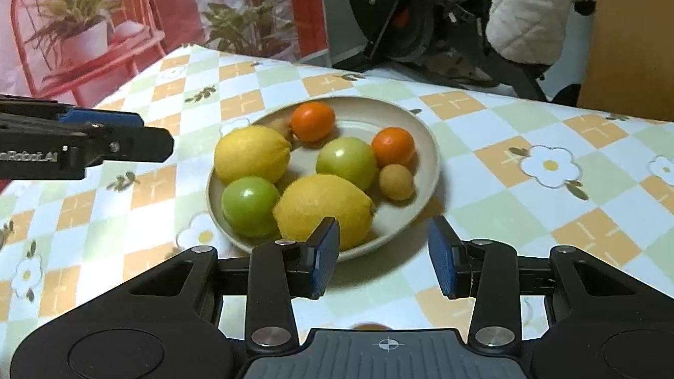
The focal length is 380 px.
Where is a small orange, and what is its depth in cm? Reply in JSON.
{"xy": [312, 118], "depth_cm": 34.7}
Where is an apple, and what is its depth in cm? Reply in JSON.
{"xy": [349, 158], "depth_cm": 27.8}
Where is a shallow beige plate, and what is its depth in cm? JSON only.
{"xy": [360, 116], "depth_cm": 37.4}
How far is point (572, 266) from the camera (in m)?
0.077
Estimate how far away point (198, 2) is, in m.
0.910
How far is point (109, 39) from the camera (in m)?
0.788
